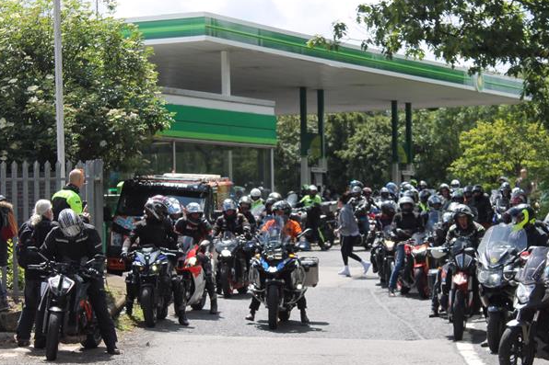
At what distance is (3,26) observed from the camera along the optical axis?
24485mm

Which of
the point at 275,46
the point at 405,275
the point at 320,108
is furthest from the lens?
the point at 320,108

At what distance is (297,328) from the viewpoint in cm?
1572

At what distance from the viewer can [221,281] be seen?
19613mm

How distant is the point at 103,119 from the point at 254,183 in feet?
57.2

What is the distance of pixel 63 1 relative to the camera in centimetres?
2568

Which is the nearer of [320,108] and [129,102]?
[129,102]

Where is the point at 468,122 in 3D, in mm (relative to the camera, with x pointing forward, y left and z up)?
(72006, -12365, 3819)

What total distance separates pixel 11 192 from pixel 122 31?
13234mm

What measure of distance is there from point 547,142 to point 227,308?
34.8 m

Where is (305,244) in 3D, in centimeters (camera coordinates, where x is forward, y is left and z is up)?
(1592, -43, -87)

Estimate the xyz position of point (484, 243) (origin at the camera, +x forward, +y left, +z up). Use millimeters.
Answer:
(12832, -2395, -692)

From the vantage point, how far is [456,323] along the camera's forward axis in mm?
14360

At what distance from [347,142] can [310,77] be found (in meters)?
28.2

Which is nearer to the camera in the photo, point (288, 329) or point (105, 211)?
point (288, 329)

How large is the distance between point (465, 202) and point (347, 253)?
132 inches

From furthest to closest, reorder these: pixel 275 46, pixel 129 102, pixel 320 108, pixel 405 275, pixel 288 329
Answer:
pixel 320 108
pixel 275 46
pixel 129 102
pixel 405 275
pixel 288 329

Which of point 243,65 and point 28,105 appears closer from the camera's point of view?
point 28,105

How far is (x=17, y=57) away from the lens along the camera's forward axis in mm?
23938

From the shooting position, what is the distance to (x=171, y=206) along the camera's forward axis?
17.0 metres

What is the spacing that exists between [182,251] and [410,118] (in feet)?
144

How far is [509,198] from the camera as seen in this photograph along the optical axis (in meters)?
23.9

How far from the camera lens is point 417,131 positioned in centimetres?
7531
